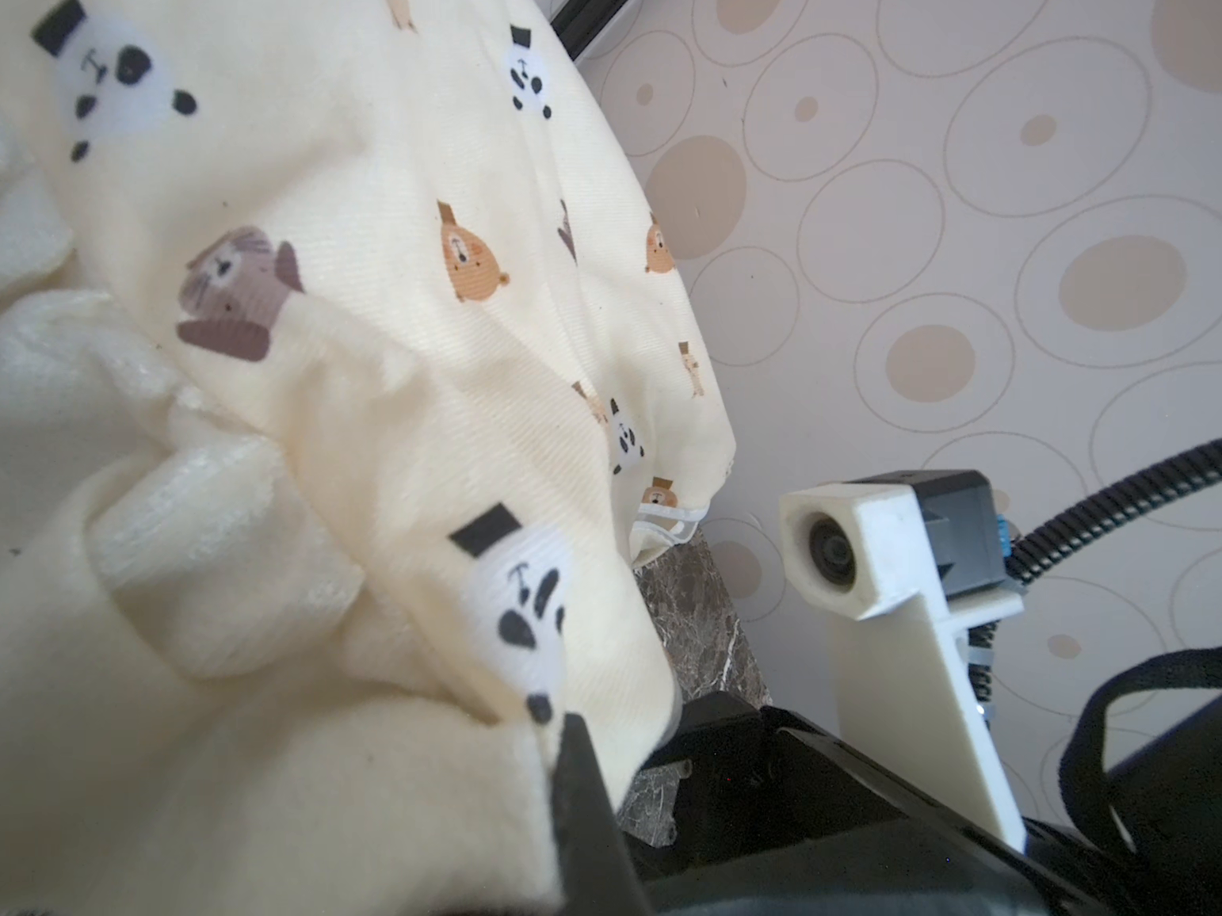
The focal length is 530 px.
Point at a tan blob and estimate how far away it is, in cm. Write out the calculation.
Position in the image: (1125, 280)
Opposite edges: (1110, 239), (1135, 326)
Apparent size = √((1135 - 1110)² + (326 - 239)²) = 91 px
Physical size ≈ 5.8 cm
Distance = focal length × physical size / apparent size = 530 × 5.8 / 91 = 33.8 cm
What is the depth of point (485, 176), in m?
0.19
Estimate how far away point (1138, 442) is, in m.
0.37
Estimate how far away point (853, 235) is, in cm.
44.8
